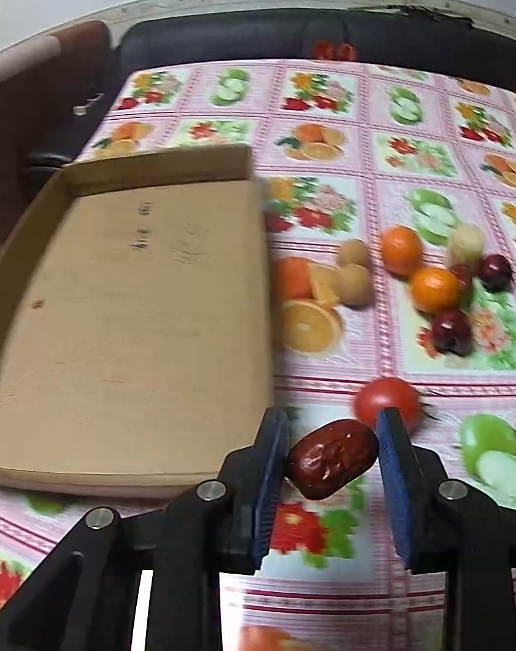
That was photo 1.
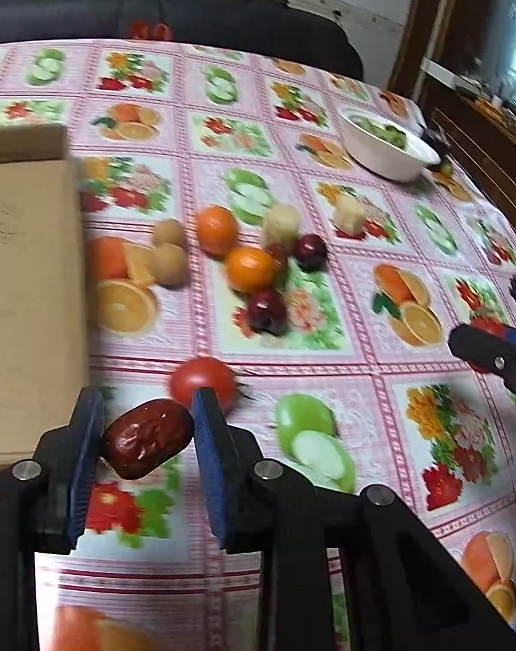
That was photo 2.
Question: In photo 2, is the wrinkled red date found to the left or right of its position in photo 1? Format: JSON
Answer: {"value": "left"}

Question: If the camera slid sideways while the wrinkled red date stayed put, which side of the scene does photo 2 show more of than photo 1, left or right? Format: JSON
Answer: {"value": "right"}

